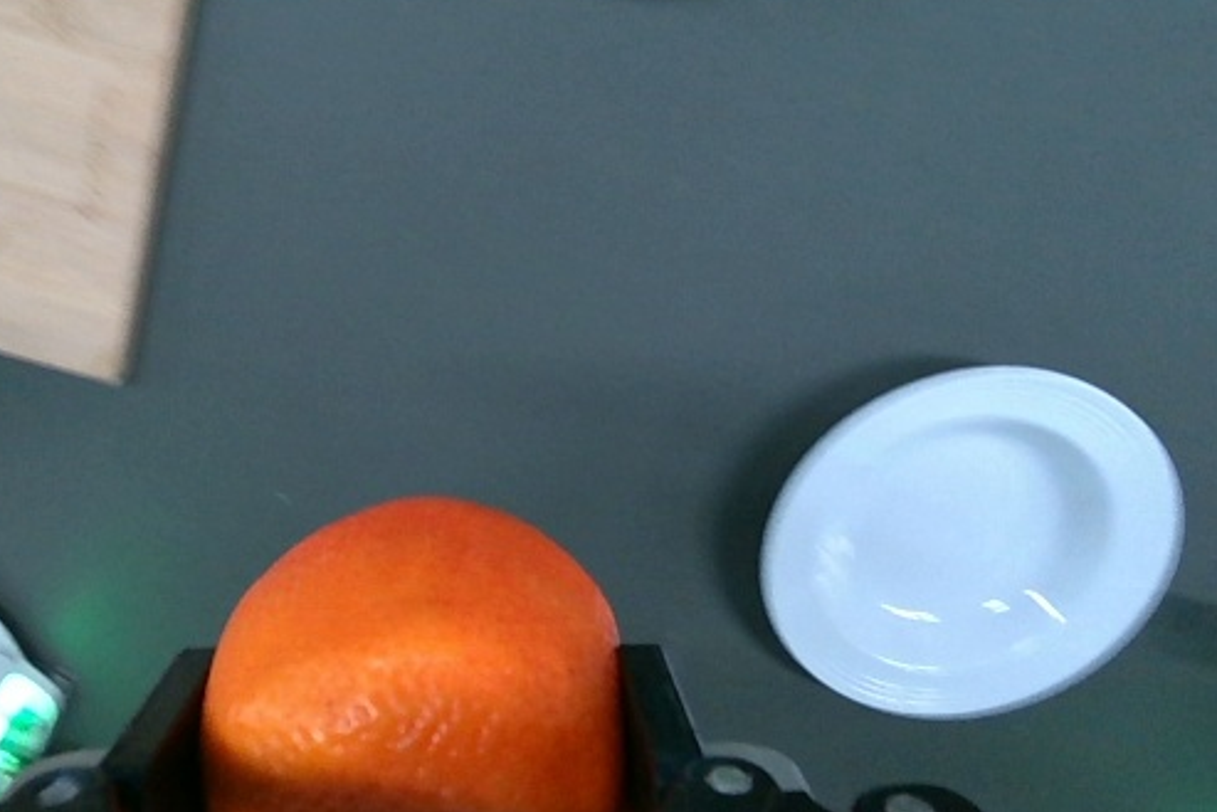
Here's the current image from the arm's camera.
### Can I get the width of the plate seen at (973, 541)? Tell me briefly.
8.9 in wide.

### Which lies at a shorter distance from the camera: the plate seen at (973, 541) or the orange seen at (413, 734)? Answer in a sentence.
The closer one is the orange.

